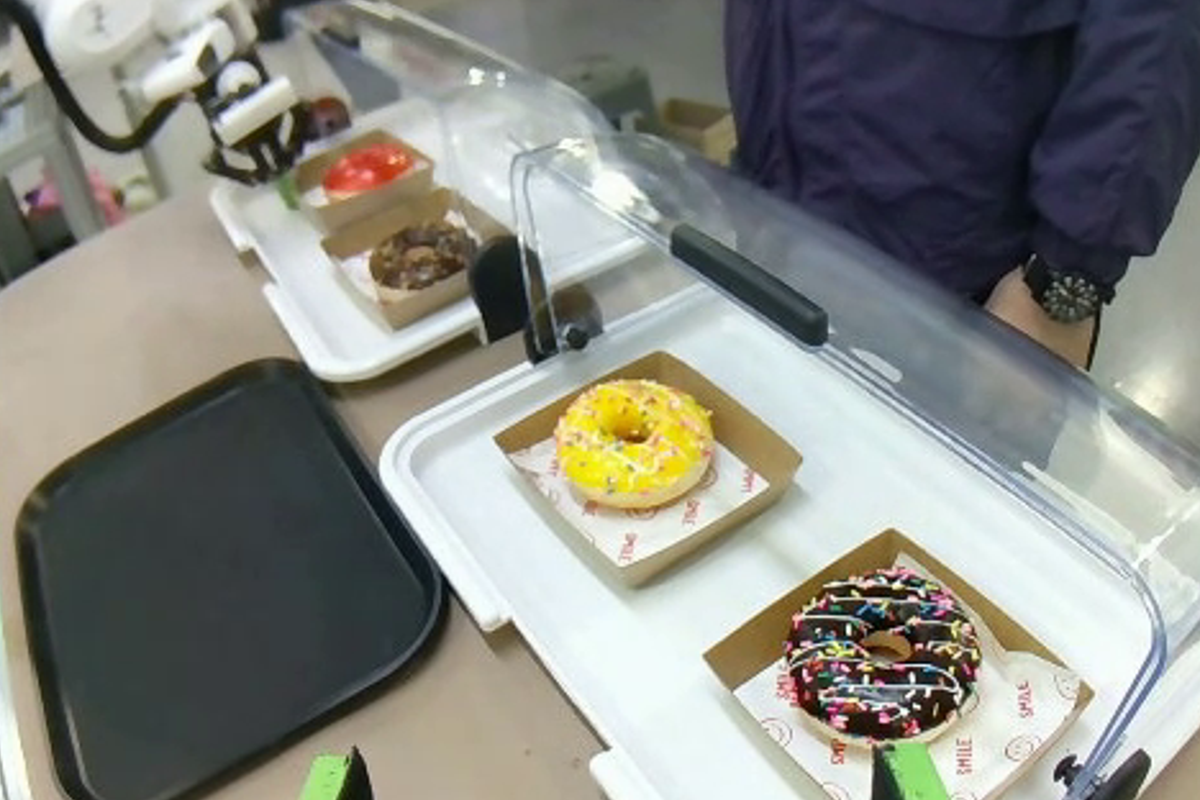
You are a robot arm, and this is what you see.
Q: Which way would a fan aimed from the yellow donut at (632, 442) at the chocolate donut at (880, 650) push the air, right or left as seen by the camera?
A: right
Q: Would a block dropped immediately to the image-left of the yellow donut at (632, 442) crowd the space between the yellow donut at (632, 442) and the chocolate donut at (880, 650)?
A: no
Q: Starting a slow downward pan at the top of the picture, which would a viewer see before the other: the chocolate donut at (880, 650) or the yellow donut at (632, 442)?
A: the yellow donut
